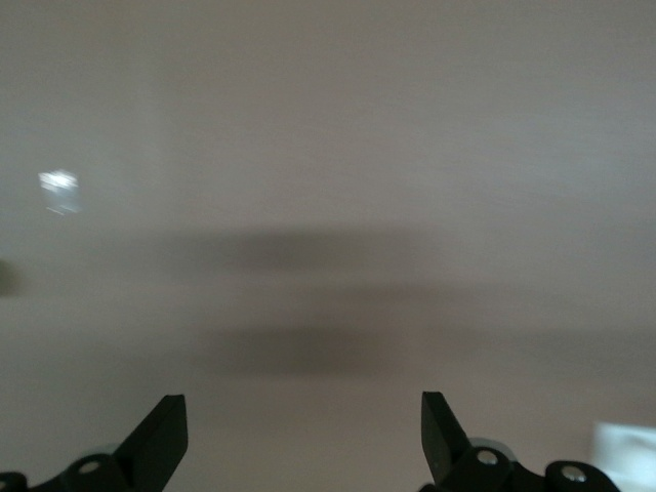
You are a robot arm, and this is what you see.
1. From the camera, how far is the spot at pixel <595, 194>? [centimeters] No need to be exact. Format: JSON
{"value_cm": 25}
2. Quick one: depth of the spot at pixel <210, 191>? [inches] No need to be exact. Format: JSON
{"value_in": 12}
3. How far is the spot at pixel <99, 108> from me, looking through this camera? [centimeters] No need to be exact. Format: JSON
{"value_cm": 31}
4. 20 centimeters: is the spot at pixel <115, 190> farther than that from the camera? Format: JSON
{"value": true}
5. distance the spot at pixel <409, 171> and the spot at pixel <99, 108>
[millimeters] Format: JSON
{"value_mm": 243}
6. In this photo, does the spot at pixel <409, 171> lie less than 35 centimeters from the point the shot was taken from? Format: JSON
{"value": true}
